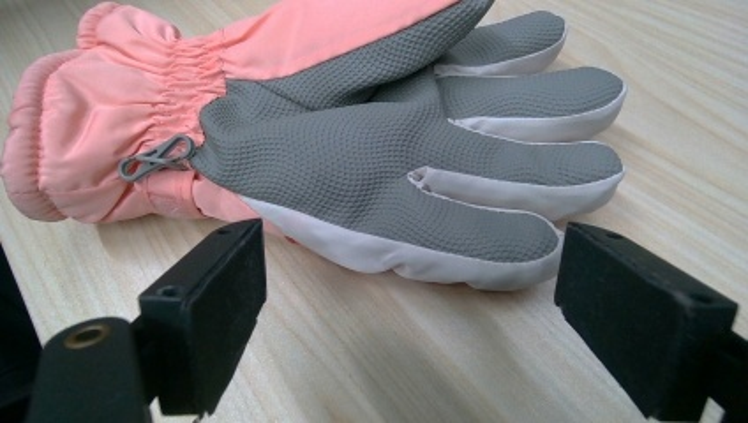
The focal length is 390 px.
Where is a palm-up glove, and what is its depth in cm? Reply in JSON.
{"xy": [351, 136], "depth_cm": 12.6}
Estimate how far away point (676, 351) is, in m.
0.06
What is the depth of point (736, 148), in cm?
15.3
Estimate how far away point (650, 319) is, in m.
0.07
